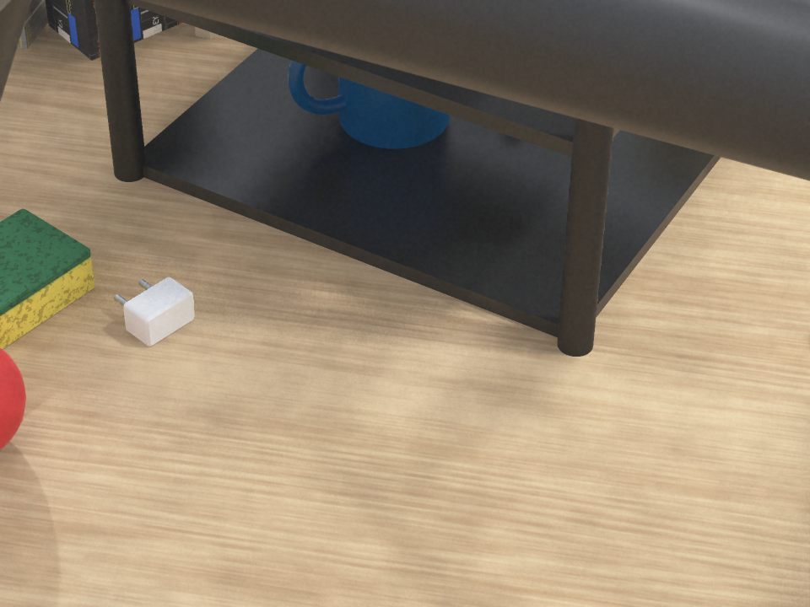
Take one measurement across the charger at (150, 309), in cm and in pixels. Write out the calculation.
Physical size ~ 4.0 cm
Edge pixels: (126, 324), (186, 288)
Size in the image = sqrt((186 - 126)**2 + (324 - 288)**2) = 70 px
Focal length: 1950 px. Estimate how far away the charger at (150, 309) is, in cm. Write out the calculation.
Depth = focal length * physical size / size in the image = 1950 * 4.0 / 70 = 111.4 cm
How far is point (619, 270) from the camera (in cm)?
117.6
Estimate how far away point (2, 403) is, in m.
1.03
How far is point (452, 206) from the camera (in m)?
1.22
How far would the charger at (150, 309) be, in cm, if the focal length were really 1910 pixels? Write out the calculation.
Depth = focal length * physical size / size in the image = 1910 * 4.0 / 70 = 109.1 cm
